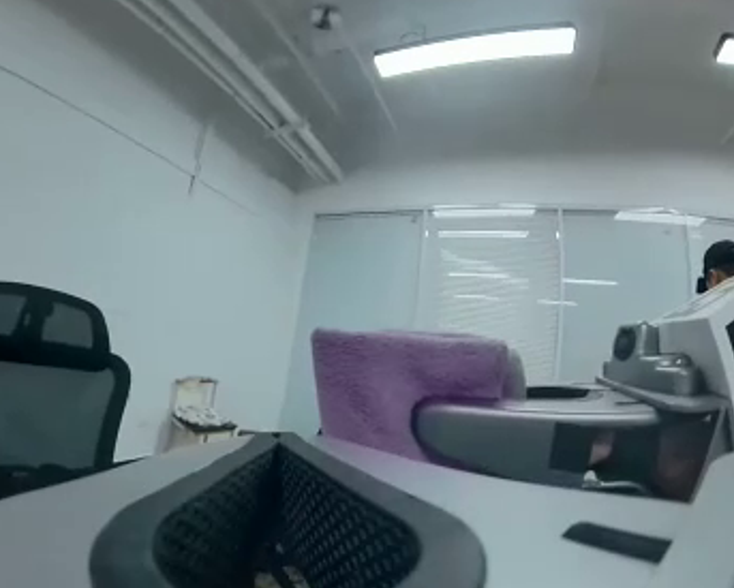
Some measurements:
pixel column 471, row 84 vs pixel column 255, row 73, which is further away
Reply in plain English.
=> pixel column 471, row 84
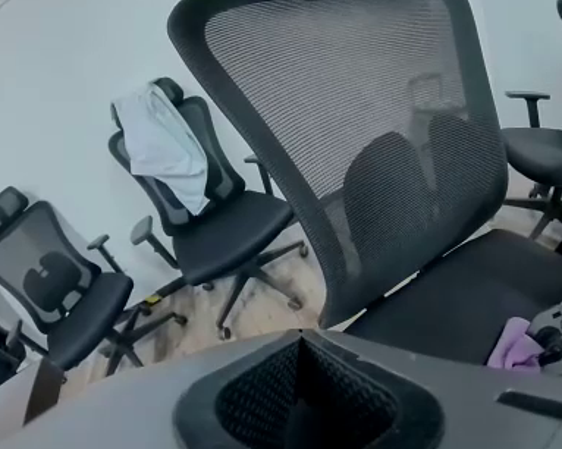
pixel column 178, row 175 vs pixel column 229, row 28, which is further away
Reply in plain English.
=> pixel column 178, row 175
